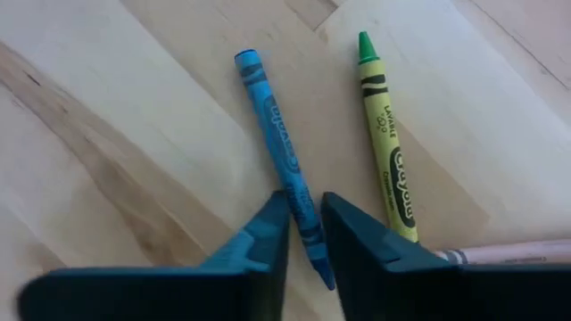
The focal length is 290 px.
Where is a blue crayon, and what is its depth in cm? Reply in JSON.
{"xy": [248, 61], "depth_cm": 9.5}
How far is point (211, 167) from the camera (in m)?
0.103
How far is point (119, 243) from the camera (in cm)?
10.5
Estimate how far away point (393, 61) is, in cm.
9.9
